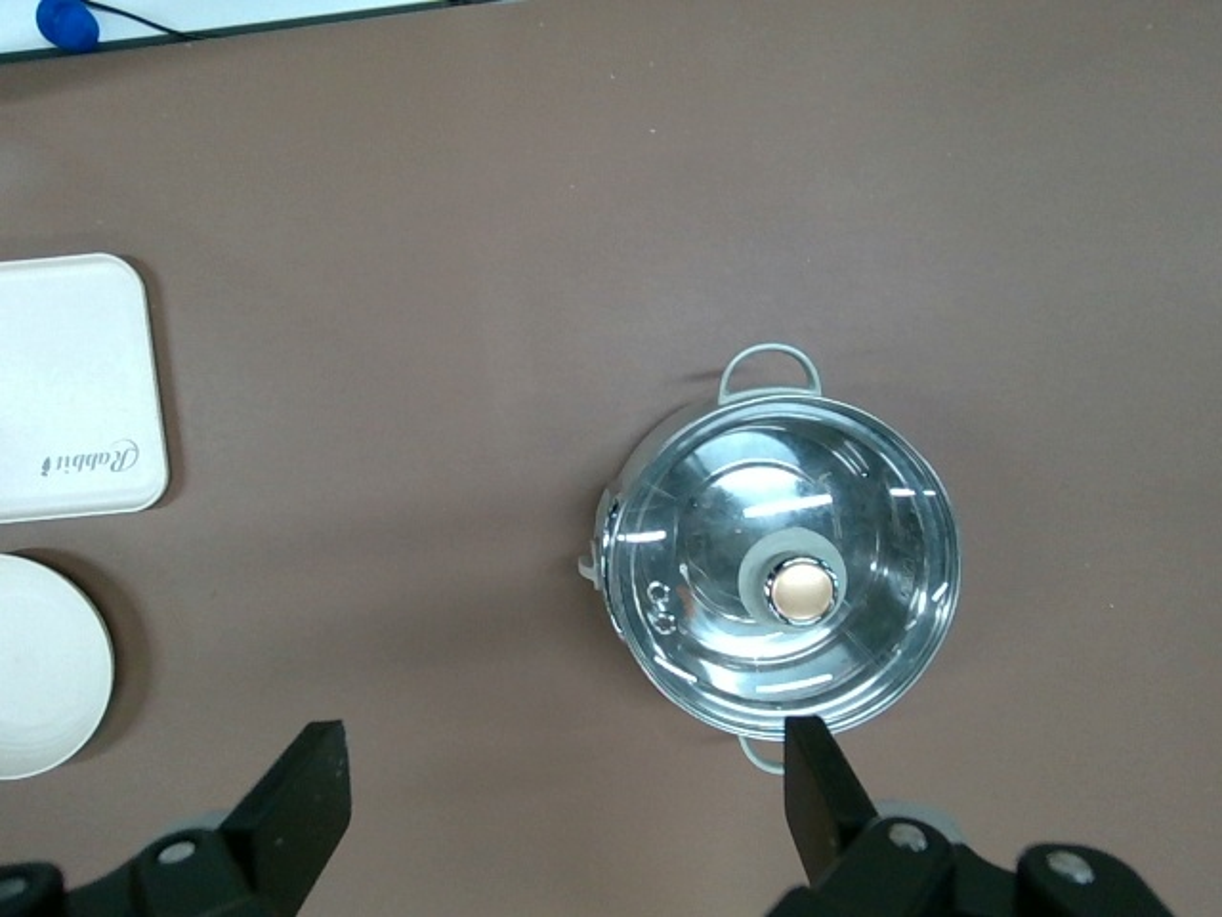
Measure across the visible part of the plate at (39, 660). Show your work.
Physical span ≈ 17.0 cm
Opposite edges: (57, 574), (57, 767)
Apparent span = 767 - 574 = 193 px
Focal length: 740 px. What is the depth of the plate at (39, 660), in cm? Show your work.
Depth = focal length * physical span / apparent span = 740 * 17.0 / 193 = 65.2 cm
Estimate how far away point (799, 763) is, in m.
0.13
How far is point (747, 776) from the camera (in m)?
0.65
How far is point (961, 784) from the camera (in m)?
0.65
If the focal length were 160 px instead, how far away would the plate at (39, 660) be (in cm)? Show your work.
Depth = focal length * physical span / apparent span = 160 * 17.0 / 193 = 14.1 cm
